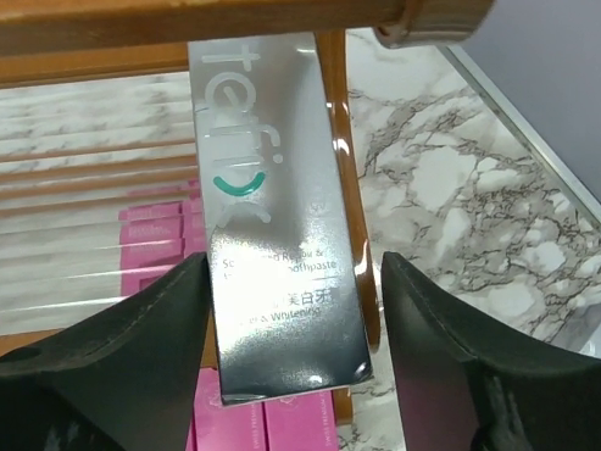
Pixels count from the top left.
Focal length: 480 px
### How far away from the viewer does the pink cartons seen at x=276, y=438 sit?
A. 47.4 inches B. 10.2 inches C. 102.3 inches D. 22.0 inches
B

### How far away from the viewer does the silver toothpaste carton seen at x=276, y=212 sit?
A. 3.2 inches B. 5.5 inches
B

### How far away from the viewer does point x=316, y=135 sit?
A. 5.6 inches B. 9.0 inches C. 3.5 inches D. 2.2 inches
A

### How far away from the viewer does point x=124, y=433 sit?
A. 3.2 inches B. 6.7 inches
A

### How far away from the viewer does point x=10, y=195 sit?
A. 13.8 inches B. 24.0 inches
A

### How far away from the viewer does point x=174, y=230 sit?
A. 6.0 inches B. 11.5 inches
B

